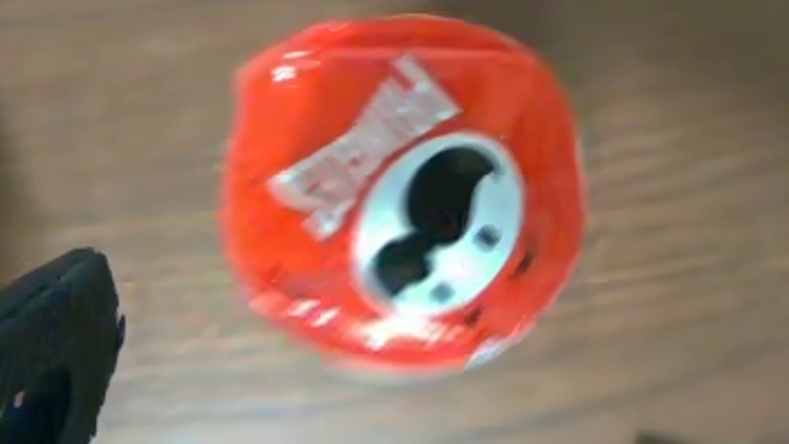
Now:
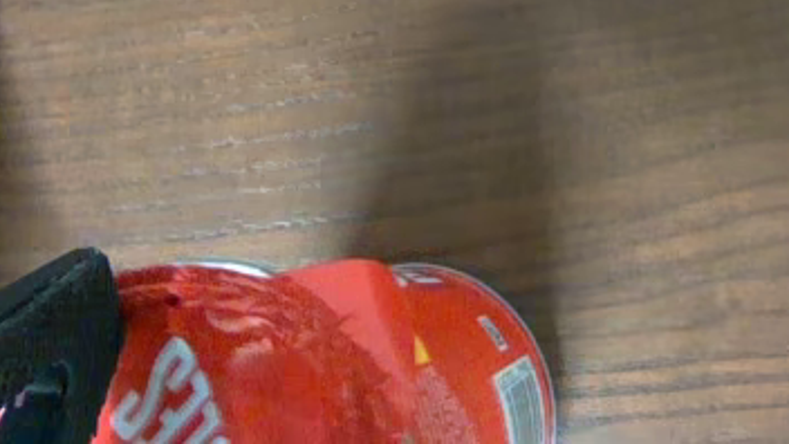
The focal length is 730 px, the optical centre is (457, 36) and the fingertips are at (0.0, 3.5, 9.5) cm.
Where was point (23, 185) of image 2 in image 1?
[6, 178]
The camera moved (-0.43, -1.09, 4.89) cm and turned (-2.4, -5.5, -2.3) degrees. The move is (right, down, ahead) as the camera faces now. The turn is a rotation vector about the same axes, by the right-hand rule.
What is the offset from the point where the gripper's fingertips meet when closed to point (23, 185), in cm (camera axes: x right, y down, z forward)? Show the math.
Same point in image 1: (6, 178)
Lens distortion: small
Corrected for the turn = (6, 178) rotated by (2.4, 5.5, 2.3) degrees = (96, 124)
Parallax in x = 96 − 23 = 73 px
Pixels from centre = 96 − 457 = -361 px
Depth = (focal length × move right − pixels from centre × move ahead) ÷ parallax = (730 × (-0.43) − (-361) × 4.89) ÷ 73 = (-313.9 − (-1765.29)) ÷ 73 = 1451.39 ÷ 73 = 19.9 cm
Right of the camera = (x − centre x) × depth ÷ focal length = (23 − 457) × 19.9 ÷ 730 = -11.8 cm
Down from the camera = (y − centre y) × depth ÷ focal length = (185 − 36) × 19.9 ÷ 730 = 4.1 cm
From the fingertips = (right, down, depth) − fingertips = (-11.8, 4.1, 19.9) − (0.0, 3.5, 9.5) = (-11.8, 0.6, 10.4) cm
Between the fingers? no
